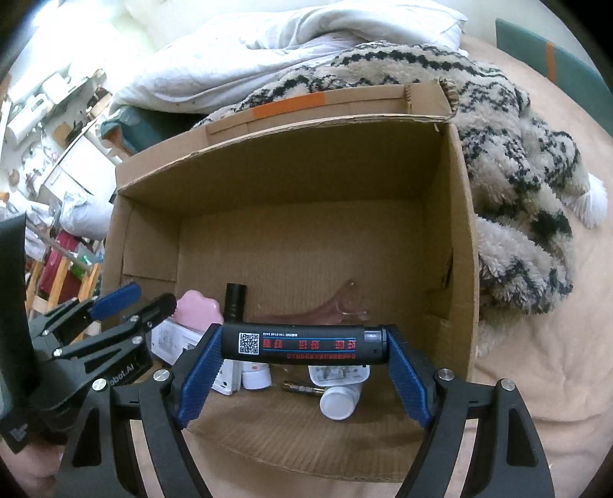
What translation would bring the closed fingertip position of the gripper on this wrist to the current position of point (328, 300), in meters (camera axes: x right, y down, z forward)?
(0.019, -0.008, 0.067)

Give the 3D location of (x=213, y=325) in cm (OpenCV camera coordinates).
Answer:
(-4.4, 2.9, 10.5)

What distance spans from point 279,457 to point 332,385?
0.063 m

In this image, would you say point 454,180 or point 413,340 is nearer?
point 454,180

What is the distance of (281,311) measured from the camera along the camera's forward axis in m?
0.207

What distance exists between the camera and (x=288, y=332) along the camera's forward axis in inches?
4.11

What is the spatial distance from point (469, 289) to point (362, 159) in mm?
100

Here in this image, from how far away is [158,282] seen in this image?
0.768ft

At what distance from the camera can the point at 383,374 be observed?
0.554 feet

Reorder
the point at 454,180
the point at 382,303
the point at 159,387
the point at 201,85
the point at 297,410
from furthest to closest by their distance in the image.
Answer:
the point at 201,85, the point at 382,303, the point at 297,410, the point at 454,180, the point at 159,387

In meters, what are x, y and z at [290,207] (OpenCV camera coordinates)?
(-0.014, -0.055, 0.220)

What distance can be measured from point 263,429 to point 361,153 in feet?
0.616

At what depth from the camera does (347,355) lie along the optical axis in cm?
10.1

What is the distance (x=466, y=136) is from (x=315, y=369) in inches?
10.30

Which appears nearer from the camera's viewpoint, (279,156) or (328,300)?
(279,156)

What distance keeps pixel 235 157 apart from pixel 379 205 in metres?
0.124

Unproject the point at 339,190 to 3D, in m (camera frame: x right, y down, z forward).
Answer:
(0.028, -0.062, 0.184)

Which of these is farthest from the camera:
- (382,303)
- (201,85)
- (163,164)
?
(201,85)

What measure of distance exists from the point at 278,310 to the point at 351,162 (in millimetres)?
138

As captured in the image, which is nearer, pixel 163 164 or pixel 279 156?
pixel 279 156

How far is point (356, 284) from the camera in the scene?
0.190 meters

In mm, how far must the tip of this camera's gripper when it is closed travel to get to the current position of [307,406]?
82

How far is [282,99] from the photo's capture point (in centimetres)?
27.0

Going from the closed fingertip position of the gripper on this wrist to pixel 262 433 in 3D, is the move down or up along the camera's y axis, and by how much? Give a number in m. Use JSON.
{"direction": "down", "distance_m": 0.072}

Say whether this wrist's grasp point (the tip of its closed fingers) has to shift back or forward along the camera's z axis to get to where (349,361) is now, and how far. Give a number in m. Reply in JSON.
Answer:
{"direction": "back", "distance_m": 0.028}

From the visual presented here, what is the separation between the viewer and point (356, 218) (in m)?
0.199

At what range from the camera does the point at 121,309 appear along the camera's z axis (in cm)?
15.6
